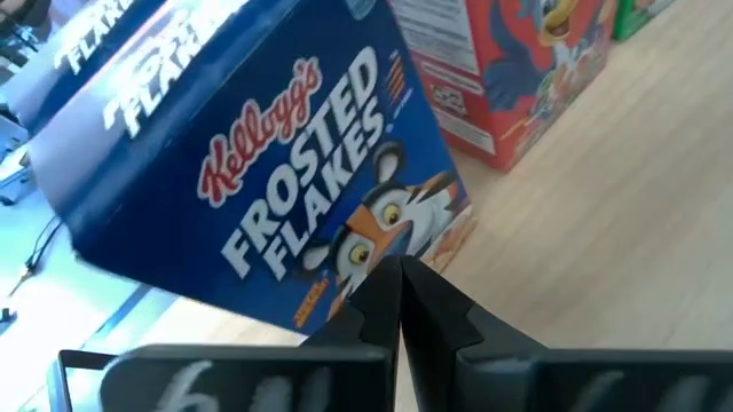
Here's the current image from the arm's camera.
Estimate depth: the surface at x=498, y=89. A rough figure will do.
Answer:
Close to 5 in.
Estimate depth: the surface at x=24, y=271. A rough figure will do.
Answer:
Close to 88 in.
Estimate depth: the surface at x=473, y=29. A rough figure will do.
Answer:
Close to 4 in.
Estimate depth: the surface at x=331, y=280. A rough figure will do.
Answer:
Close to 4 in.
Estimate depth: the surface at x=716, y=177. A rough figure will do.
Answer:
Close to 5 in.
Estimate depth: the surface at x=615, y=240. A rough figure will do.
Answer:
Close to 5 in.
